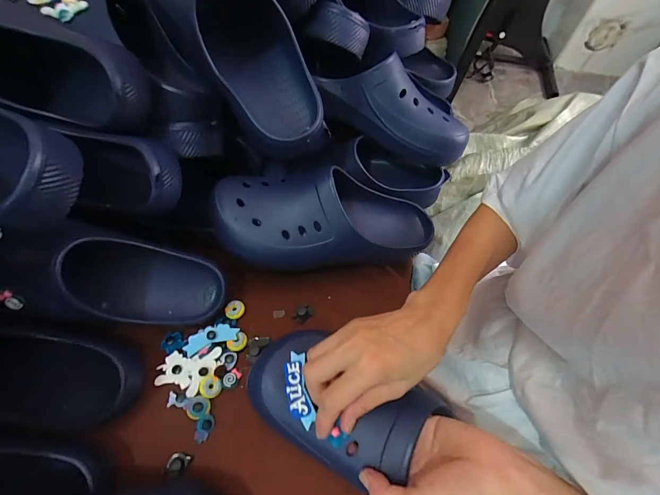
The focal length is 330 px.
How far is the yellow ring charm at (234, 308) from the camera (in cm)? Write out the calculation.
Endpoints: (224, 310), (245, 310)
Actual size ≈ 2.7 cm
Size in the image = 245 - 224 = 21 px
Distance from the camera = focal length * actual size / size in the image = 330 * 2.7 / 21 = 42.4 cm
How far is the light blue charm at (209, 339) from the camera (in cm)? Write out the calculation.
Endpoints: (181, 348), (238, 328)
Actual size ≈ 7.1 cm
Size in the image = sqrt((238 - 181)^2 + (348 - 328)^2) = 60 px
Distance from the camera = focal length * actual size / size in the image = 330 * 7.1 / 60 = 39.0 cm
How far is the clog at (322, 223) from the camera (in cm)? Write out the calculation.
Endpoints: (213, 228), (421, 208)
Actual size ≈ 26.7 cm
Size in the image = sqrt((421 - 213)^2 + (228 - 208)^2) = 209 px
Distance from the camera = focal length * actual size / size in the image = 330 * 26.7 / 209 = 42.2 cm
